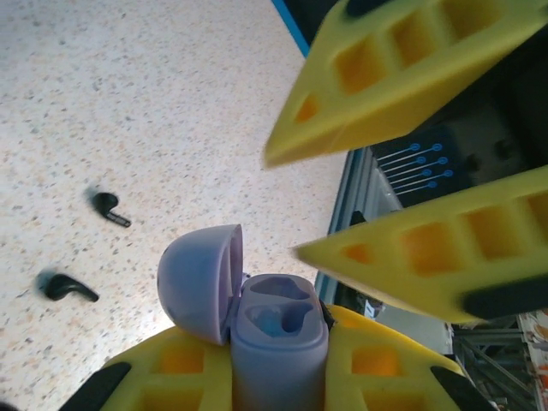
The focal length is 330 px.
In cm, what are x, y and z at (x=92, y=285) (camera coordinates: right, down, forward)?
(-12.1, 5.4, 22.0)

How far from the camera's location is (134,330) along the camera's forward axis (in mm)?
235

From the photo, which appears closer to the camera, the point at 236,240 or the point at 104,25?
the point at 236,240

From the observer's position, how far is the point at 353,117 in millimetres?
74

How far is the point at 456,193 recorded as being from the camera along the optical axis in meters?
0.07

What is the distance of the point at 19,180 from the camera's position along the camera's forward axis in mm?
202

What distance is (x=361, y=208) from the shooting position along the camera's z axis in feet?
2.03

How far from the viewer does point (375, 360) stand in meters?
0.07

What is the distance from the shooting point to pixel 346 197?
57.9 cm

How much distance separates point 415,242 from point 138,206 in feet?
0.77

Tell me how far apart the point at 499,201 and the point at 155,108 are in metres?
0.29

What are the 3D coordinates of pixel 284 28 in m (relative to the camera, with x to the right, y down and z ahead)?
(0.018, -0.293, 0.550)

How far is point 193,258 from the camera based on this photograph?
66 millimetres

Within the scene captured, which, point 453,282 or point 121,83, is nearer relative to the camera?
point 453,282

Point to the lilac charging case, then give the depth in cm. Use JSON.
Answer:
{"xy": [278, 338], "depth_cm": 6.3}

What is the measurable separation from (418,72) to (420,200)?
78.8 cm

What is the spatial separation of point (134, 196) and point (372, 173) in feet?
1.83

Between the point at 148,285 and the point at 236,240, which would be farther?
the point at 148,285
